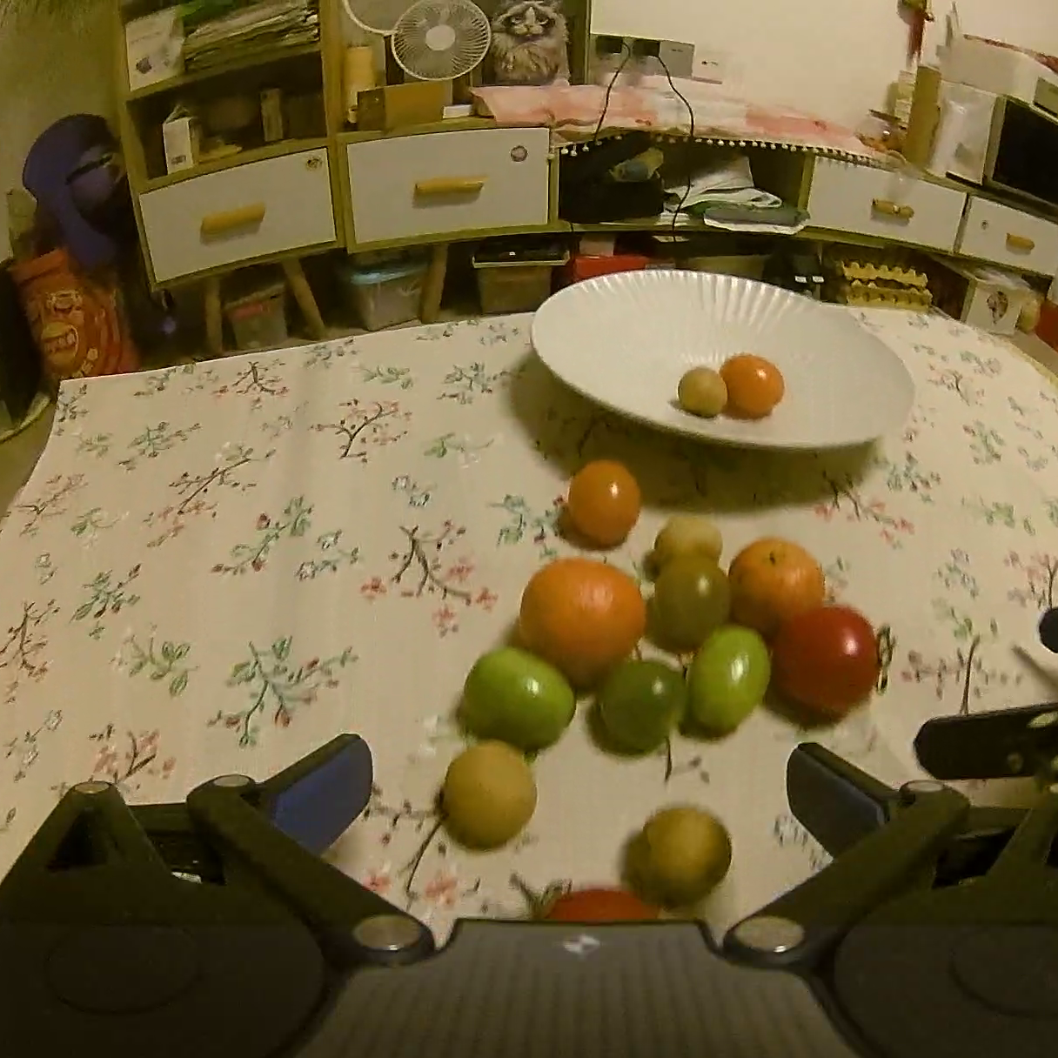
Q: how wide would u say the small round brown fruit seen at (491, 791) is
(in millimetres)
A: The estimated width of the small round brown fruit seen at (491, 791) is 26mm.
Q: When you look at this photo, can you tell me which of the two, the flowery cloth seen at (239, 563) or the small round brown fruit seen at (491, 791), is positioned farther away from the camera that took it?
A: Of the flowery cloth seen at (239, 563) and the small round brown fruit seen at (491, 791), the more distant from the viewpoint is the flowery cloth.
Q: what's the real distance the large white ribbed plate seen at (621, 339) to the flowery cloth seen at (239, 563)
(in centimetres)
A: A straight line from the large white ribbed plate seen at (621, 339) to the flowery cloth seen at (239, 563) would be 24.1cm long.
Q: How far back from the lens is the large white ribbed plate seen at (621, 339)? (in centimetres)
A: The large white ribbed plate seen at (621, 339) appears at a camera distance of 35.6cm.
